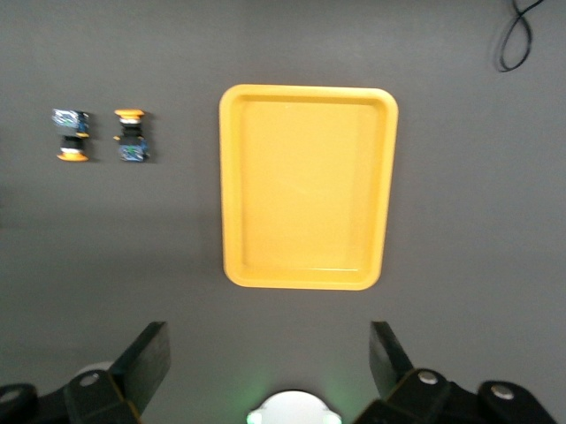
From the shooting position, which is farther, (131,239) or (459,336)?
(459,336)

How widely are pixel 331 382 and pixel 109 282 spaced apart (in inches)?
18.81

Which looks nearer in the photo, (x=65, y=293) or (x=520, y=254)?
(x=520, y=254)

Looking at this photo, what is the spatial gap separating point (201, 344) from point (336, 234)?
13.65 inches

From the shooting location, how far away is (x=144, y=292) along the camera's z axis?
64.0 cm

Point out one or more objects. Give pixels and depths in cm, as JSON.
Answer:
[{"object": "tray", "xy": [305, 186], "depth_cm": 57.1}]

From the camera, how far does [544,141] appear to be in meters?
0.543

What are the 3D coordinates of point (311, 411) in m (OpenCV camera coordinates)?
(0.052, 0.389, 0.666)

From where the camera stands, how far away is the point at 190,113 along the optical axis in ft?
1.787

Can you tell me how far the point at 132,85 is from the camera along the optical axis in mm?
535

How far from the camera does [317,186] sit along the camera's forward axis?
57.1cm

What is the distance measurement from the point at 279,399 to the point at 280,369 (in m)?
0.061

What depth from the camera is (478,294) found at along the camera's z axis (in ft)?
2.052

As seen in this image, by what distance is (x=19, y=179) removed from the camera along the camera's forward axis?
0.583 meters

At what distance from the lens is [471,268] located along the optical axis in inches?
24.03

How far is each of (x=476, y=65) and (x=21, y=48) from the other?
0.695m

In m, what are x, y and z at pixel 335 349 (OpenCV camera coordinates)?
(0.098, 0.267, 0.668)

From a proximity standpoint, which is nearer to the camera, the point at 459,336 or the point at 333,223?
the point at 333,223
